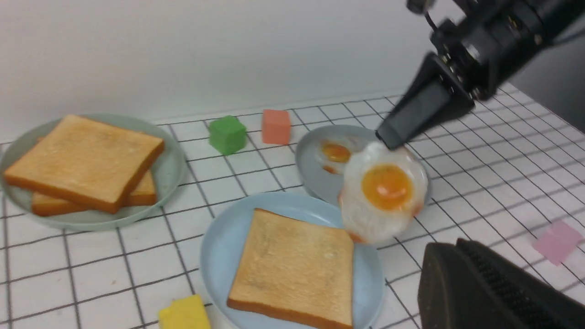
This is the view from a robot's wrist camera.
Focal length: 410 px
Keeping the green plate at (169,167) where it is, which way must the toast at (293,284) be moved to reach it, right or left?
left
Is the pink block at (275,118) too wide to be grasped by fingers that can open only to 60 millimeters? Write 1 for yes and 0 for no.
0
To end up at the toast, does the pink block at (275,118) have to move farther from the camera or closer to it?
closer
Going by the photo, to move the blue plate at (295,206) to where the green plate at (169,167) is, would you go right or left?
left
Which 3D move takes the blue plate at (295,206) to the yellow block at (188,310), stated as camera left/right, up/down and forward/back distances? (Unit: millimeters) No need to be exact. Positive means right and up and forward.
[-91, -74, -157]
